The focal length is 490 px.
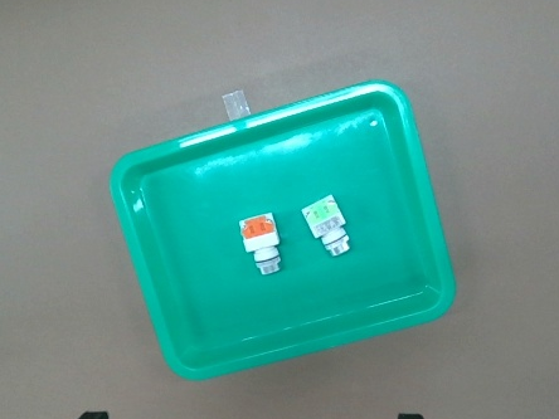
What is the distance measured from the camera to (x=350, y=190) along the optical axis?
54.2 cm

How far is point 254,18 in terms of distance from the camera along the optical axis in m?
0.539

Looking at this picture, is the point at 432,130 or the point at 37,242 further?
the point at 37,242

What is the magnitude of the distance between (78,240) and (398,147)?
0.377 meters

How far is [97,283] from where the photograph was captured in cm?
56.9

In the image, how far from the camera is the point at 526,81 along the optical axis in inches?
20.65

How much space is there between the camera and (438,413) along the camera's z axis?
0.552 metres

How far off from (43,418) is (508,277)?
0.577 m

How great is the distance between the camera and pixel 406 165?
521 millimetres

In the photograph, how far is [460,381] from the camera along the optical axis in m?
0.548

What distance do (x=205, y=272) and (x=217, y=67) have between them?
0.750 feet

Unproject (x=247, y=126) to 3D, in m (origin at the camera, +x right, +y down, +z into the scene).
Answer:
(-0.034, -0.087, 0.526)

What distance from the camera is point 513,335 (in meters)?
0.541

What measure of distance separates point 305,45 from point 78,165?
0.287 meters

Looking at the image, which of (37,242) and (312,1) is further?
(37,242)

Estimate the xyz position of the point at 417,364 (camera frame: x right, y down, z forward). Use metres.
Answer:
(0.159, 0.179, 0.550)

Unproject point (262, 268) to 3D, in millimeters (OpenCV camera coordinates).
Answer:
(-18, 65, 529)

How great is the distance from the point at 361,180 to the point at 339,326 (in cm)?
16.4

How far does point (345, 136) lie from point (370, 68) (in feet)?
0.252

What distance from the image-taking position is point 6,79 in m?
0.560
